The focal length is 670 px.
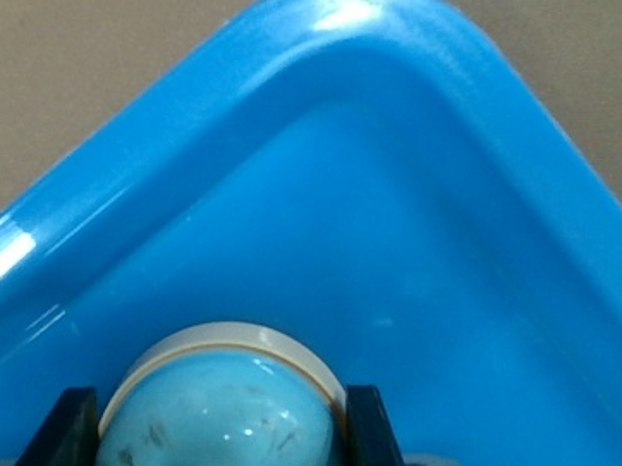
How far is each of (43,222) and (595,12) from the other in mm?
137

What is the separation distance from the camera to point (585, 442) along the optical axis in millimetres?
175

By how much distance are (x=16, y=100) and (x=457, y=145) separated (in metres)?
0.108

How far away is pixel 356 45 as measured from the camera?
0.432ft

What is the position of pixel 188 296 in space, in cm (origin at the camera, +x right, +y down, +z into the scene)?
(-3.1, 1.6, 16.7)

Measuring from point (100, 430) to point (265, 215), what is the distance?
6.3cm

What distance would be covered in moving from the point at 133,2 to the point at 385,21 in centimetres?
6.7

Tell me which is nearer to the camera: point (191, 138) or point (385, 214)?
point (191, 138)

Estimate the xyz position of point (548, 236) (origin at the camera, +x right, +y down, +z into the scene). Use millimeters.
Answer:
(48, 0, 140)

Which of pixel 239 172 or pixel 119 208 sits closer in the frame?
pixel 119 208

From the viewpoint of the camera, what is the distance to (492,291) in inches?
6.65

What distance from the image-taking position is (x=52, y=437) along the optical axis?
132 mm

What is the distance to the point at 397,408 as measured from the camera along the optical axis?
173 mm

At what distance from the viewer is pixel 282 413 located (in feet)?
0.459

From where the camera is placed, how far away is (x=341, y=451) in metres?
0.148

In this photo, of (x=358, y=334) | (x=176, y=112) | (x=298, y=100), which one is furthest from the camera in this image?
(x=358, y=334)

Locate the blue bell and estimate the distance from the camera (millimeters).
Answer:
(212, 447), 135 millimeters

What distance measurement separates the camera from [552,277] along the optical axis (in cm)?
15.1
